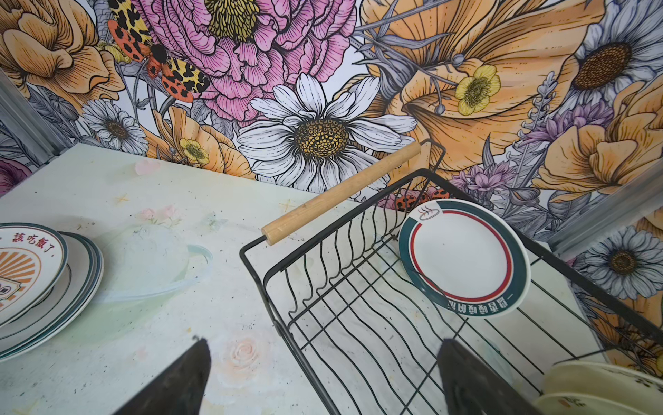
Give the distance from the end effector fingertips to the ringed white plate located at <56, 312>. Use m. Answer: 0.43
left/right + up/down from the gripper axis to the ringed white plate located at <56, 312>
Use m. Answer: left 0.36 and down 0.16
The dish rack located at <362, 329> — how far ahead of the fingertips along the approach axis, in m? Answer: 0.19
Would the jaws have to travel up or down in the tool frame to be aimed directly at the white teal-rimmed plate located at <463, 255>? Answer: down
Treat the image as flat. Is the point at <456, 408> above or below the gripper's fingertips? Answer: below
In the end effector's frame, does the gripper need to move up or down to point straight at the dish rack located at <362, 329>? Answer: down
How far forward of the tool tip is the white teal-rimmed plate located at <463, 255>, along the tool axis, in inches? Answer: 9
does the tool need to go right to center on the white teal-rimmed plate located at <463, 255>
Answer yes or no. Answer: yes
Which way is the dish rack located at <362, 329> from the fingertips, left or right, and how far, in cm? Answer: right 6
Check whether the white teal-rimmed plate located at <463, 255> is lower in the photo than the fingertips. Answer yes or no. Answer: no
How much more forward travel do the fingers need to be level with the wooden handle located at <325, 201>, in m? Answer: 0.17
